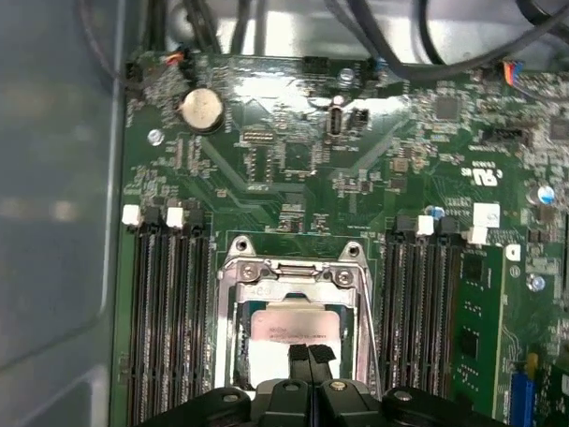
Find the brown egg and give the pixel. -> Brown egg not found
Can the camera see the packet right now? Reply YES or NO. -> NO
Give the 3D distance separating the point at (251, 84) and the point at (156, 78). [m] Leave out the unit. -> 0.048
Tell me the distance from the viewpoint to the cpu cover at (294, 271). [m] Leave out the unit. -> 0.180
